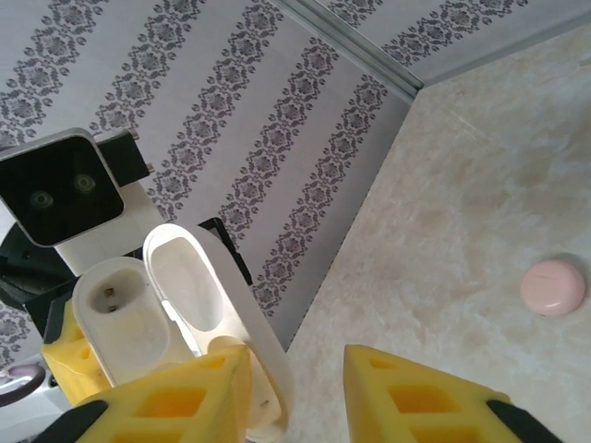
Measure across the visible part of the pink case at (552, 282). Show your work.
Actual size ≈ 4.8 cm
Edges: (552, 259), (552, 316)
Size in the image = 316 − 259 = 57 px
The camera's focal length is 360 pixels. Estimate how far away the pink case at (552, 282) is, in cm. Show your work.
Depth = focal length × actual size / size in the image = 360 × 4.8 / 57 = 30.3 cm
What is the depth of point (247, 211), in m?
0.736
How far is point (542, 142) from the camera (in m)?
0.401
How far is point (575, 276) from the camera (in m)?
0.291
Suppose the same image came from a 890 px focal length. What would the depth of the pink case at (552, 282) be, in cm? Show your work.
Depth = focal length × actual size / size in the image = 890 × 4.8 / 57 = 74.9 cm
